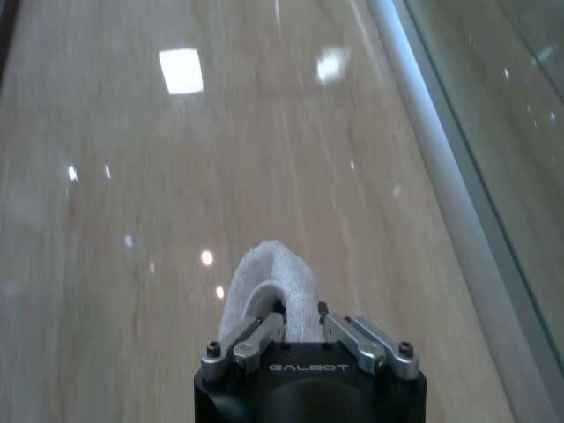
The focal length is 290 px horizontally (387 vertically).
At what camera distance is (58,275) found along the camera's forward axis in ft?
0.85

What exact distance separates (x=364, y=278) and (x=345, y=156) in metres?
0.12

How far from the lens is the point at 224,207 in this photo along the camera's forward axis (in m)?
0.30

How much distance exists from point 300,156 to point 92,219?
0.741ft

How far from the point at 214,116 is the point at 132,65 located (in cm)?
12.3

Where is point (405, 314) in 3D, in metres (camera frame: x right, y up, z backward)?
(0.120, -0.072, -0.281)

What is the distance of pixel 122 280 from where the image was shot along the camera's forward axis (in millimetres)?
265

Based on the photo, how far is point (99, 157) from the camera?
30.9 cm

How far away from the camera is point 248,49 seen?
39.5 cm

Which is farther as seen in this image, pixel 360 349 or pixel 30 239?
pixel 30 239

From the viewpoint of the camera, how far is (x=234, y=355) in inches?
5.08

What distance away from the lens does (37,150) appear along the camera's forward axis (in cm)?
30.4

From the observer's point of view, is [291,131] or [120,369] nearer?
[120,369]

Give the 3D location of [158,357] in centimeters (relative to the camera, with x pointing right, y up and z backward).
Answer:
(-10.9, -9.1, -24.5)

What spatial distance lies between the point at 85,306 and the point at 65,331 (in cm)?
2.0

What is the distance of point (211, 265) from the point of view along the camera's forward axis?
0.914ft

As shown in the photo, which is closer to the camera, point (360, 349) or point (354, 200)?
point (360, 349)

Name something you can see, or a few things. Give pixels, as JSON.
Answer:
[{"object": "towel", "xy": [271, 280]}]
